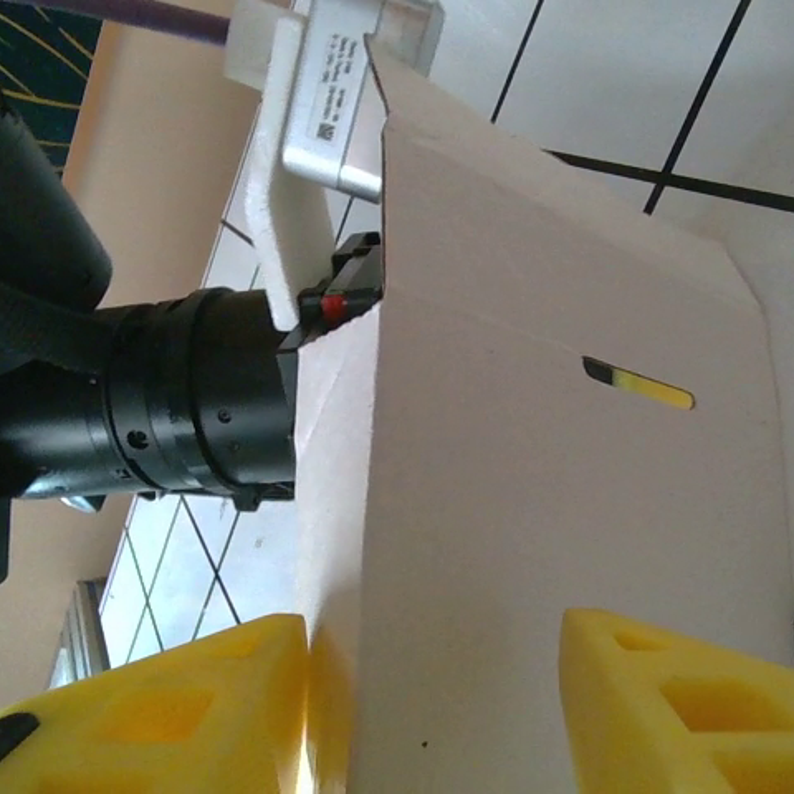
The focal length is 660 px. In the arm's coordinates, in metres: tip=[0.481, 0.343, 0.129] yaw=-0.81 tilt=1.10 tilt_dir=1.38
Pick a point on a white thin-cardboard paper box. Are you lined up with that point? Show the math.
White thin-cardboard paper box: at (488, 488)
Going straight down, the gripper lands at: (434, 645)
Gap right in the image ~ 0.001 m
Gap up in the image ~ 0.024 m
Image right, in the arm's axes = (cos(yaw), sin(yaw)) = (cos(-0.81), sin(-0.81)) = (0.689, -0.724)
Image up, in the arm's axes = (-sin(yaw), cos(yaw)) = (0.724, 0.689)
Move = gap right * image right + gap up * image up = 0.001 * (0.689, -0.724) + 0.024 * (0.724, 0.689) = (0.018, 0.016) m
Goal = tip + move = (0.481, 0.343) + (0.018, 0.016) = (0.499, 0.359) m
Distance to move = sqrt(0.018**2 + 0.016**2) = 0.024 m
Lined up (within 0.02 m)? 0.024 >= 0.02, so no
